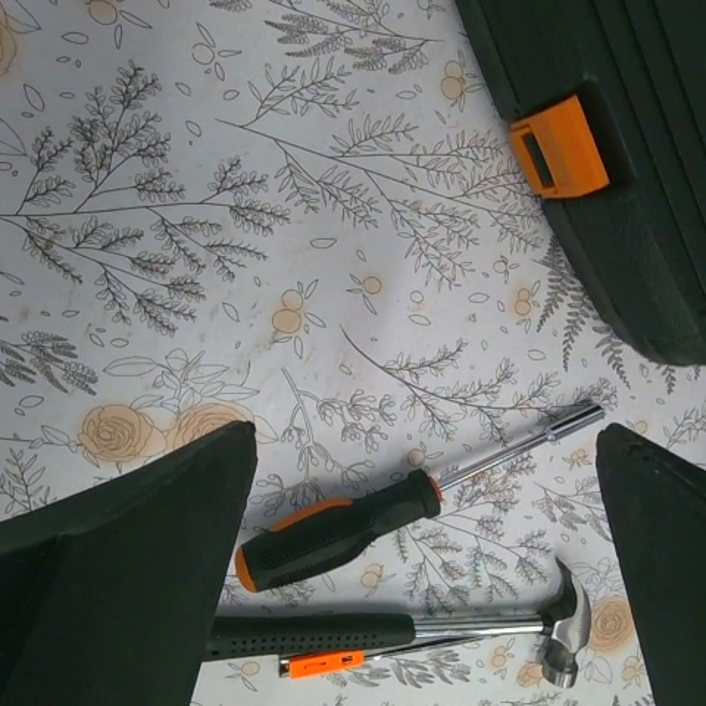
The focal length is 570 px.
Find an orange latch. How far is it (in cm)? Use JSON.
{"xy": [553, 143], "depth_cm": 22.8}
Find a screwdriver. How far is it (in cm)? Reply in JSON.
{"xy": [321, 537], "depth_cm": 25.3}
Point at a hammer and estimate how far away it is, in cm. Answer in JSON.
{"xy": [314, 646], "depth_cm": 27.7}
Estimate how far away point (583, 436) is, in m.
0.318
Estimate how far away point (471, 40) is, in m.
0.246
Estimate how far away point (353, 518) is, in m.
0.261
